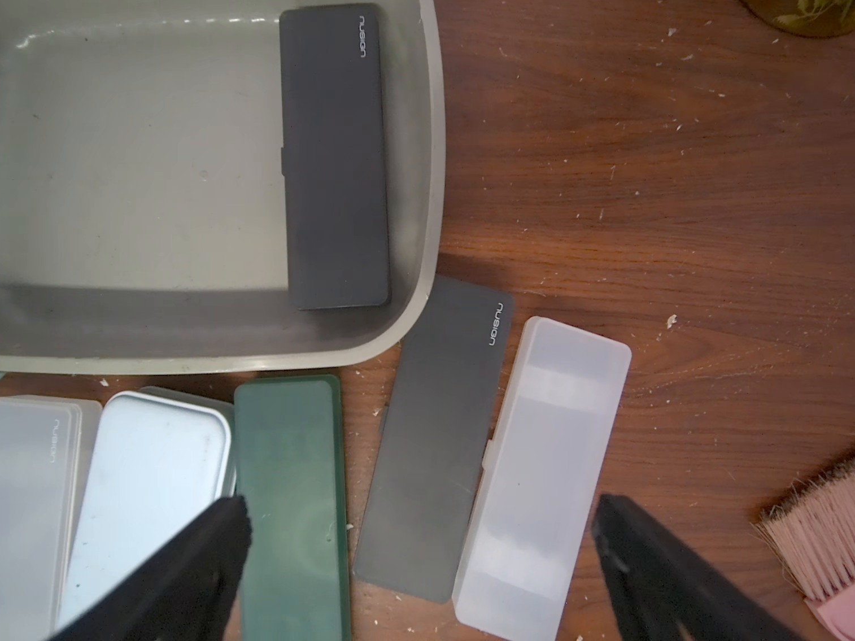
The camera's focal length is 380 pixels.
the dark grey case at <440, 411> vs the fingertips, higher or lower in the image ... Higher.
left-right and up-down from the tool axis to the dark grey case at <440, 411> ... Right: 1in / down: 3in.
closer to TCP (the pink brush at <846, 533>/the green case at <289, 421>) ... The green case.
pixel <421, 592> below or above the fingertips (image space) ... Below.
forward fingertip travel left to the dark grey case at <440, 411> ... 5in.
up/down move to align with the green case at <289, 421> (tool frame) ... Down: 4in.
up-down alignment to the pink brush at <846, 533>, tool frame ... Down: 6in.
